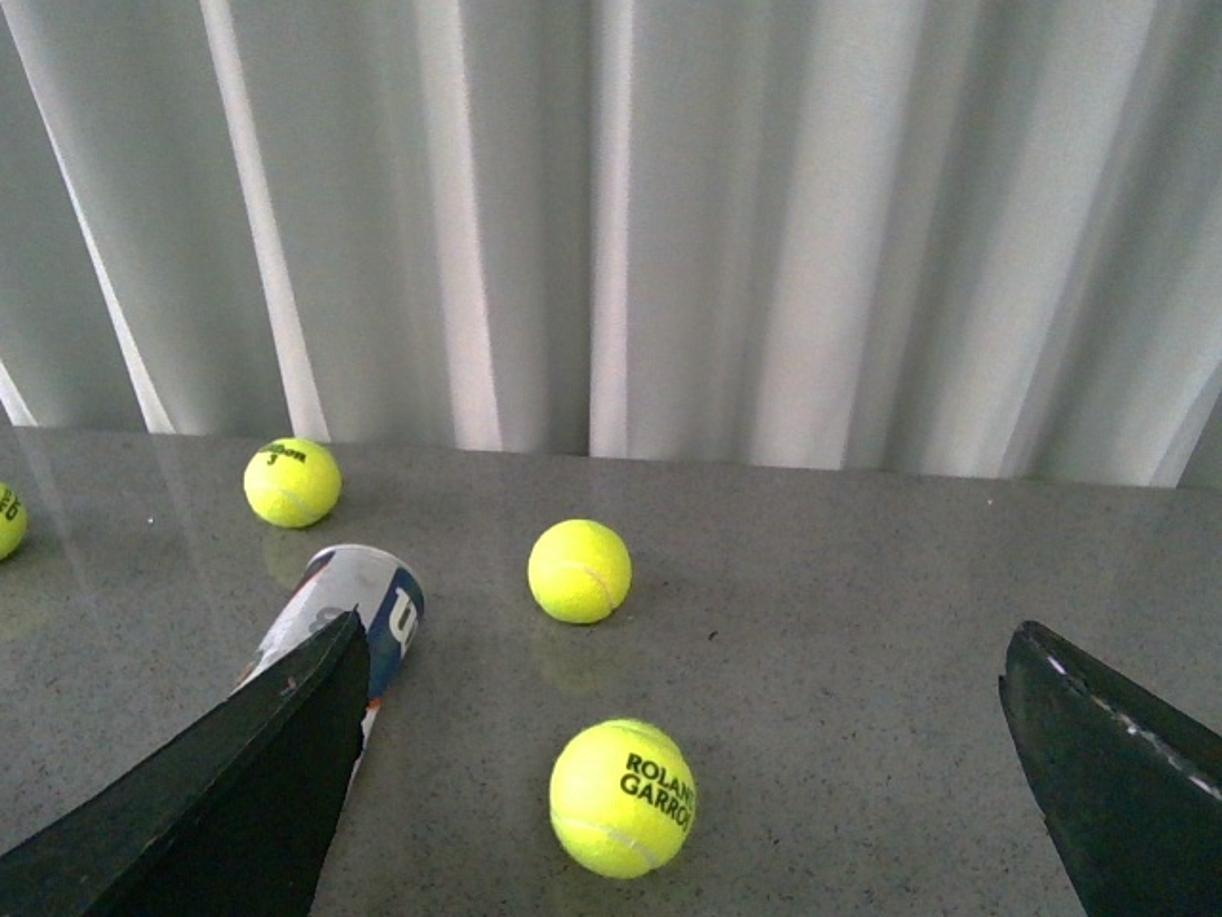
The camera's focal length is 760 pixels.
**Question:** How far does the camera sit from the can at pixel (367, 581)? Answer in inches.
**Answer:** About 17.1 in

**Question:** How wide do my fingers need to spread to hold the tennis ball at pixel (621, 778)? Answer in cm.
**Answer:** About 6.6 cm

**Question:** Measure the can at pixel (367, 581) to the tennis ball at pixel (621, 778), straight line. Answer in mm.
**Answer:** About 191 mm

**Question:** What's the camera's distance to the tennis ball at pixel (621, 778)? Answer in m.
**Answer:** About 0.328 m

